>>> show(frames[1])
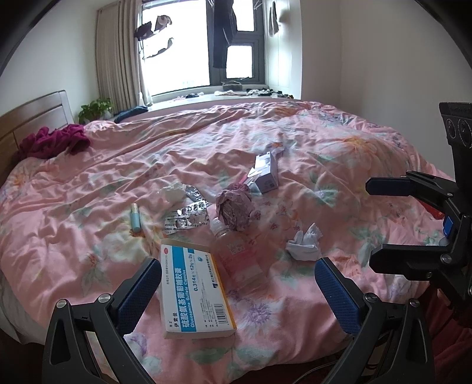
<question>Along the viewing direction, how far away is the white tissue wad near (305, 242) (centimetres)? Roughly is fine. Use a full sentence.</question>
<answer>The distance from the camera to the white tissue wad near (305, 242) is 27 centimeters.</answer>
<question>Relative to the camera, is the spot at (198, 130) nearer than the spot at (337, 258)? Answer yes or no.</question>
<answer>no</answer>
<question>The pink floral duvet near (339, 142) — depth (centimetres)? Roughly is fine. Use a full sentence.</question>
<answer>The depth of the pink floral duvet near (339, 142) is 43 centimeters.</answer>
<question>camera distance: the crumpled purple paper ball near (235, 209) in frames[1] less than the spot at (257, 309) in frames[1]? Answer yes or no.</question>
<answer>no</answer>
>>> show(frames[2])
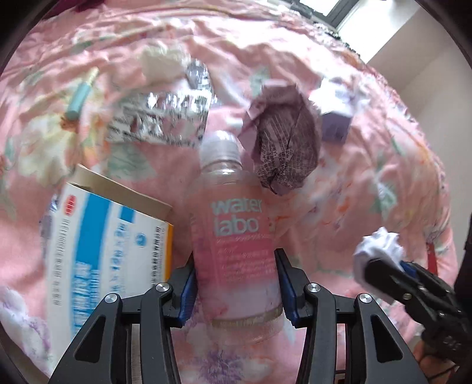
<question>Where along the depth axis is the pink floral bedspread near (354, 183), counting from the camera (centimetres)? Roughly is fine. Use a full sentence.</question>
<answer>The z-distance from the camera to the pink floral bedspread near (354, 183) is 17 centimeters.</answer>
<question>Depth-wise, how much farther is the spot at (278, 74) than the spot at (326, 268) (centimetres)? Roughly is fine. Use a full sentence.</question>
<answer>Depth-wise, the spot at (278, 74) exceeds the spot at (326, 268) by 3 centimeters.</answer>
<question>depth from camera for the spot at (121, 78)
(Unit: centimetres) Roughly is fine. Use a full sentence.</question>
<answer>In this image, the depth of the spot at (121, 78) is roughly 12 centimeters.</answer>
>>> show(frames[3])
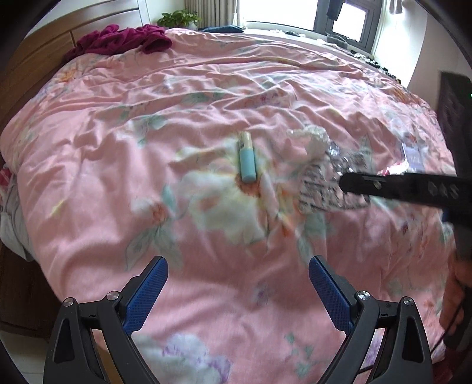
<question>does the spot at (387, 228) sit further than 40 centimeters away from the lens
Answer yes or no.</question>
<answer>no</answer>
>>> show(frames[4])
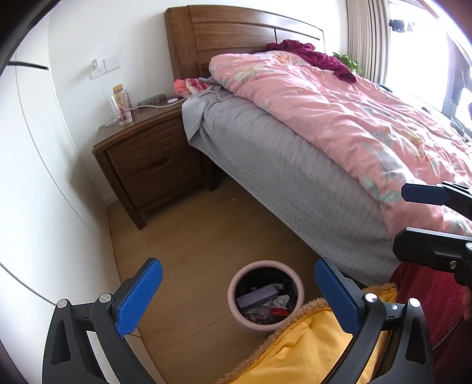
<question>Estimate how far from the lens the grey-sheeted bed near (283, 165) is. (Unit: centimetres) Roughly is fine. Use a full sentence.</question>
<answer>Seen from the camera, the grey-sheeted bed near (283, 165) lies at a depth of 42 centimeters.</answer>
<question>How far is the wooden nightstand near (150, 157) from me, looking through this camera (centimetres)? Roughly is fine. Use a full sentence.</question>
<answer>The range from the camera to the wooden nightstand near (150, 157) is 66 centimeters.</answer>
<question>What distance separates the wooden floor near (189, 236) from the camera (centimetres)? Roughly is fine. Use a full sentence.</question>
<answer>The photo places the wooden floor near (189, 236) at a depth of 78 centimeters.</answer>
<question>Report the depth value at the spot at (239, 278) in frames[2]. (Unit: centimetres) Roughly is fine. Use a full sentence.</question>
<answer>From where the picture was taken, the spot at (239, 278) in frames[2] is about 9 centimeters away.</answer>
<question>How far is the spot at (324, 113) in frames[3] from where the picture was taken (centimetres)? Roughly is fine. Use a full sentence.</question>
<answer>The distance between the camera and the spot at (324, 113) in frames[3] comes out to 27 centimeters.</answer>
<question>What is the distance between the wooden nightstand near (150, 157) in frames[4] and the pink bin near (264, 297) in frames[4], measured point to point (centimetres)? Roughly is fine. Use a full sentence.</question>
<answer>From the wooden nightstand near (150, 157) in frames[4] to the pink bin near (264, 297) in frames[4] it is 65 centimeters.</answer>
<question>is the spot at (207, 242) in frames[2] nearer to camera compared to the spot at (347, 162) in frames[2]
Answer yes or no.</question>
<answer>yes</answer>
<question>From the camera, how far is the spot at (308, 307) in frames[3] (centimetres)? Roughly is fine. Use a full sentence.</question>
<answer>The range from the camera to the spot at (308, 307) in frames[3] is 16 centimeters.</answer>
